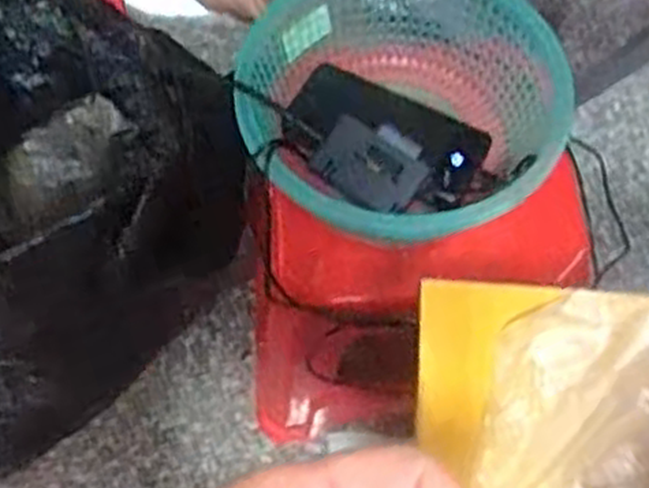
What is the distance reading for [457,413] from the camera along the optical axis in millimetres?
382

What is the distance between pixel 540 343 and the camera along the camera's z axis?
39.9 cm

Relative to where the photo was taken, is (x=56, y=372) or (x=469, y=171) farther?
(x=56, y=372)

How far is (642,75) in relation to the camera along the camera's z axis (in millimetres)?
1108

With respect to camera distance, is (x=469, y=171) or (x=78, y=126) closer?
(x=469, y=171)

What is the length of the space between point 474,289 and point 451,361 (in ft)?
0.126

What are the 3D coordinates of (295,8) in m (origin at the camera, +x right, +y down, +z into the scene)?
(-0.023, -0.185, 0.703)

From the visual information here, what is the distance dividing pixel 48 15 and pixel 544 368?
58.9 centimetres

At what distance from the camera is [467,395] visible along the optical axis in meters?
0.386

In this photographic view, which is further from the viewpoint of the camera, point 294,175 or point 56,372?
point 56,372

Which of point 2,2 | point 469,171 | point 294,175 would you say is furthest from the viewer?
point 2,2

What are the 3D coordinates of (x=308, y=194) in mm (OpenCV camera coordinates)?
(-11, -34, 607)

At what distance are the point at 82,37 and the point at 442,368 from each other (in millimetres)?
542

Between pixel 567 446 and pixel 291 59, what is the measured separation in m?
0.444

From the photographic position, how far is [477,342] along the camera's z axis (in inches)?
15.71

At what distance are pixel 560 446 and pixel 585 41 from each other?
87.2cm

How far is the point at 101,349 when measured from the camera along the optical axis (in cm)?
86.7

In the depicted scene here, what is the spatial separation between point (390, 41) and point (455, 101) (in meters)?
0.075

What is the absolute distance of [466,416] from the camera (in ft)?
1.250

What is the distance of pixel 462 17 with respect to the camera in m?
0.723

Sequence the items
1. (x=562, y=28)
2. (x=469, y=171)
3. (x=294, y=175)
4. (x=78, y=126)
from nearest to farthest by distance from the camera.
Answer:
(x=294, y=175) → (x=469, y=171) → (x=78, y=126) → (x=562, y=28)

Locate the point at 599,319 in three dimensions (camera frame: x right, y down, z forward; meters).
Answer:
(0.125, 0.034, 0.402)

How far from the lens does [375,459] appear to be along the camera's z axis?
0.220 metres
